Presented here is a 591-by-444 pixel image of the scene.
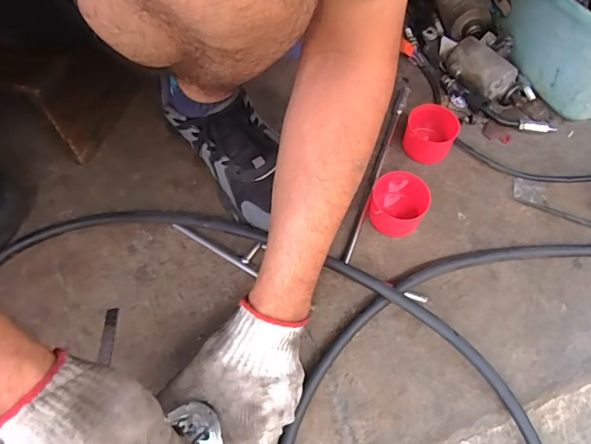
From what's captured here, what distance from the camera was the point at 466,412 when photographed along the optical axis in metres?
0.41

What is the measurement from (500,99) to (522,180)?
13.6 centimetres

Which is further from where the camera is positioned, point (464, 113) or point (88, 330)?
point (464, 113)

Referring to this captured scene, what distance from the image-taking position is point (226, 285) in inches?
19.02

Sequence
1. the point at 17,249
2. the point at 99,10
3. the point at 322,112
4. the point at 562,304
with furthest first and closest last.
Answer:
the point at 17,249, the point at 562,304, the point at 322,112, the point at 99,10

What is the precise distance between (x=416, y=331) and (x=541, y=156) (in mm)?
325

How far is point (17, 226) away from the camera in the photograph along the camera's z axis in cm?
52.6

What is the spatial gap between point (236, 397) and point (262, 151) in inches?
10.22

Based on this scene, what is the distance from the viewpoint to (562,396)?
420mm

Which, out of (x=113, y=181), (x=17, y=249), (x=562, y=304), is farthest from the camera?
(x=113, y=181)

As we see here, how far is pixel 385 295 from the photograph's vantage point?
17.29 inches

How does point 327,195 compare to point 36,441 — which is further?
point 327,195

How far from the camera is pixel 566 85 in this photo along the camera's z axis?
0.54 meters

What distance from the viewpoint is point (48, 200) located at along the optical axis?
1.802 feet

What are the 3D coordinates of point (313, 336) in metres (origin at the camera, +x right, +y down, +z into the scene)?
(0.021, 0.122, 0.455)

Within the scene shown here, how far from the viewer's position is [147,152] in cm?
57.6

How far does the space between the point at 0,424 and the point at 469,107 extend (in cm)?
61.2

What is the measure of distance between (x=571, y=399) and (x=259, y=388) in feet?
1.09

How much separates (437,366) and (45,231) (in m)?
0.46

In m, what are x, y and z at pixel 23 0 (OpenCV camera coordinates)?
(-0.285, -0.234, 0.465)

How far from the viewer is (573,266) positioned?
47.9 cm

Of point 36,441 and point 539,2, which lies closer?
point 36,441

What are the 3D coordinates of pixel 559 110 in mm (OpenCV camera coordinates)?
(392, -165, 577)
